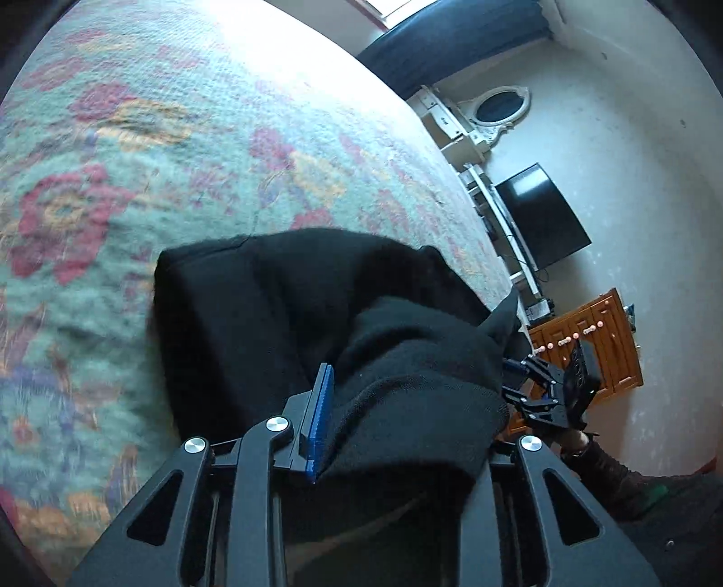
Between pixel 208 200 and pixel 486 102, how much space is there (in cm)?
334.8

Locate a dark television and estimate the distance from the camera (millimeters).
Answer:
(541, 216), 1702 millimeters

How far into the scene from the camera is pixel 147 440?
3.15 inches

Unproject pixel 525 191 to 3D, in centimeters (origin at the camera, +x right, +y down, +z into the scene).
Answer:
(131.8, -89.8, 180.5)

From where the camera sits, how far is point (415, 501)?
64 mm

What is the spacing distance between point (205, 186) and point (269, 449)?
16.4 cm

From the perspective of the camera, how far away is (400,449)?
6.8cm

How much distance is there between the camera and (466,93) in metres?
2.381

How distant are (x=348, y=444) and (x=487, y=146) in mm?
2908

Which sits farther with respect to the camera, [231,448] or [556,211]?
[556,211]

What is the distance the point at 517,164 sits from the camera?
2040 millimetres

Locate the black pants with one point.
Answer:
(316,315)

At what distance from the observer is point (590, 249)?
160.2 cm

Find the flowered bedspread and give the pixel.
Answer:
(136,158)

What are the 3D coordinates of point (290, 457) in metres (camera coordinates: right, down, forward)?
(-0.019, 0.042, 0.066)

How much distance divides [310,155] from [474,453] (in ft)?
0.969

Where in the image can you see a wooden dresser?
(601, 344)

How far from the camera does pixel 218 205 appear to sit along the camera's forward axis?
0.505 feet

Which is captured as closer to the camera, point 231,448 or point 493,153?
point 231,448

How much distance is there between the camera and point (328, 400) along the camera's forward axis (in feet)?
0.308

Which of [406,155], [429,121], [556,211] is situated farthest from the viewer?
[429,121]
